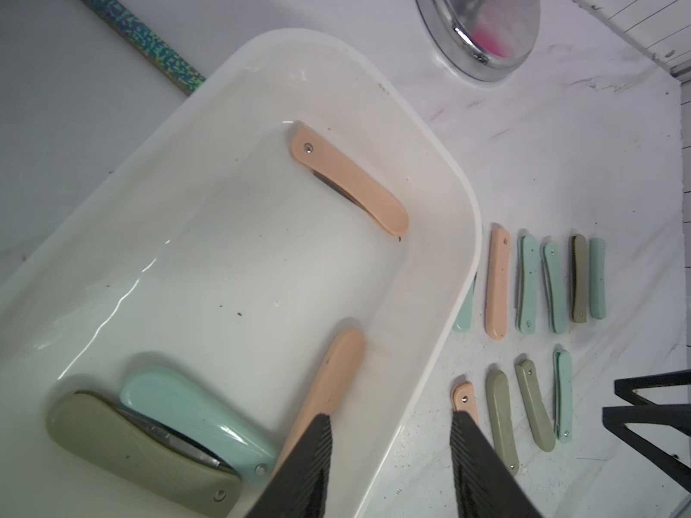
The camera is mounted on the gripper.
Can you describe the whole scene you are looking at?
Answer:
A white plastic bin sits on a pale marble-patterned surface, holding folding knives with peach, teal and olive handles. More knives in the same colors are laid out in rough rows to the right of the bin. A shiny silver object and a glittery teal strip are near the top, and black gripper fingers reach in from the bottom.
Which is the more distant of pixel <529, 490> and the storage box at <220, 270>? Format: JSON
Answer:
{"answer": "pixel <529, 490>"}
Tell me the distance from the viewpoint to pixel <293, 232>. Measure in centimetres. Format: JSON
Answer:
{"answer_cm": 19.7}
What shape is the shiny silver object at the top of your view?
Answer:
It is round, with a smooth, reflective surface.
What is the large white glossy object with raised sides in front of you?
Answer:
A white plastic bin
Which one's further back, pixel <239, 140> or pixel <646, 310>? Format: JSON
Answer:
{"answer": "pixel <646, 310>"}
